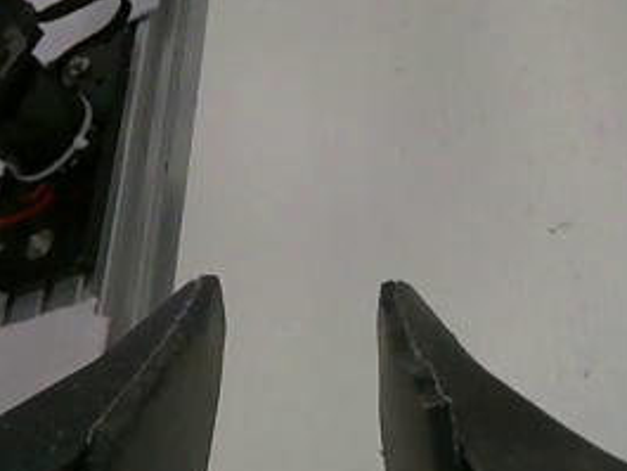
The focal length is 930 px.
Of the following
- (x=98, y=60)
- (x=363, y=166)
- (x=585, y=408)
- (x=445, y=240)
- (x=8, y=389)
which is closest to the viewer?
(x=585, y=408)

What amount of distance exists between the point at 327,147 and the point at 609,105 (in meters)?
0.147

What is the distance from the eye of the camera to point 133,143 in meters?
0.577

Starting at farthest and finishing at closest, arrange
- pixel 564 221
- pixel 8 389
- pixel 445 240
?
1. pixel 8 389
2. pixel 445 240
3. pixel 564 221

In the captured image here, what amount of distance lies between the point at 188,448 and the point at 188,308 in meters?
0.021

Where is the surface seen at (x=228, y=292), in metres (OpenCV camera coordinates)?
(-0.042, 0.028, 0.462)

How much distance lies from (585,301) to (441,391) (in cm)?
27.4

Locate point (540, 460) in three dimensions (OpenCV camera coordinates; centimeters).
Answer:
(2.0, 1.9, 8.0)

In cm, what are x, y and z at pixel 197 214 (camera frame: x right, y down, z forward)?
(-6.3, -1.2, 50.7)

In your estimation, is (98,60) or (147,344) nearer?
(147,344)

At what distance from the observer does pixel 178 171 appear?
1.765ft

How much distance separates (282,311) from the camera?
0.437 meters

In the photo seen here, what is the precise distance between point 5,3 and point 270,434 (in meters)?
0.278

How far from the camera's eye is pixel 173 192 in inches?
20.89

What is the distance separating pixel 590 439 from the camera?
1.075ft

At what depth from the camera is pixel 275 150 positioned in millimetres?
501

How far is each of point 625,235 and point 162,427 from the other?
0.982ft

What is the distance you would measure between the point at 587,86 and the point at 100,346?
27.7 cm

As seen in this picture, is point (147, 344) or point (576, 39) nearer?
point (147, 344)

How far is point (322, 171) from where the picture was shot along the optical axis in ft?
1.548

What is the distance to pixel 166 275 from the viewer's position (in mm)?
494

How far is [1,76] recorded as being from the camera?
51.4 centimetres
